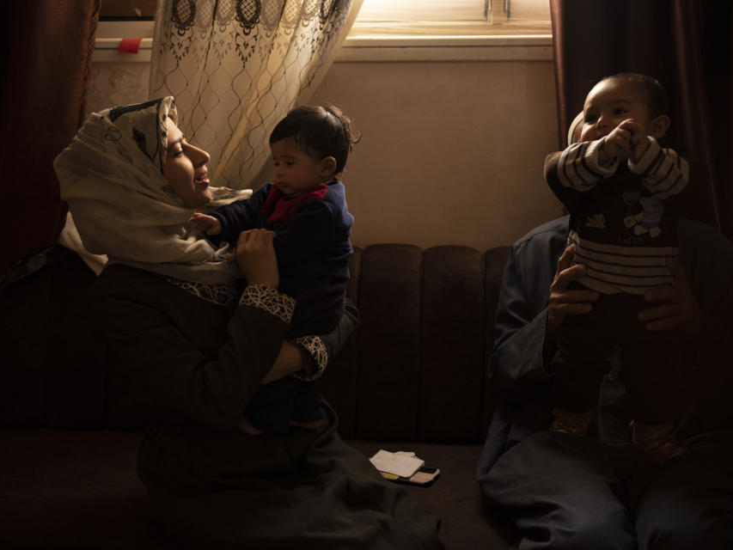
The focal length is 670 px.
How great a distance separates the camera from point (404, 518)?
1.40 metres

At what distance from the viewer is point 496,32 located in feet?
7.31

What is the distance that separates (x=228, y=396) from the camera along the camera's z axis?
128 cm

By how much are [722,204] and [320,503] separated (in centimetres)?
137

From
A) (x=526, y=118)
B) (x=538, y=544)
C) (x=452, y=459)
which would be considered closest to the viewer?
(x=538, y=544)

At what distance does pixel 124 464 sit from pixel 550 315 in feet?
3.71

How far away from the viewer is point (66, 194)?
1.32 metres

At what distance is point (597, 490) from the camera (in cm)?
134

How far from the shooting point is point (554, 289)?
4.80 ft

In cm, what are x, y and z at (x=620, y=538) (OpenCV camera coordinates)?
(47, 49, 124)

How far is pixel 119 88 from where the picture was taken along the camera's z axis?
88.5 inches

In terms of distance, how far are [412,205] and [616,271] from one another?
948 mm

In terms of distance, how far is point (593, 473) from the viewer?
139cm

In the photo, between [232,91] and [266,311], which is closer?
[266,311]

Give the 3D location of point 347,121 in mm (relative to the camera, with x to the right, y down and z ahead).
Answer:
(-43, -348, 1525)

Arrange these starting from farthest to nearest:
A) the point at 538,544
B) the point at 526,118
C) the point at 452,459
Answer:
the point at 526,118 > the point at 452,459 > the point at 538,544

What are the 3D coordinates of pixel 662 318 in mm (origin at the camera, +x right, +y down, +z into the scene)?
(614, 90, 1391)

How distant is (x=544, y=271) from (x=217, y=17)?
1187 millimetres

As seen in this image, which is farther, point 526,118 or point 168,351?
point 526,118

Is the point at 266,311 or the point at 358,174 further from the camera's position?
the point at 358,174

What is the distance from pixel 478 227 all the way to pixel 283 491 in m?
1.17

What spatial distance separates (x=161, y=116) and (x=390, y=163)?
3.33ft

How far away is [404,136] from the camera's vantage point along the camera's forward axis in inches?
86.9
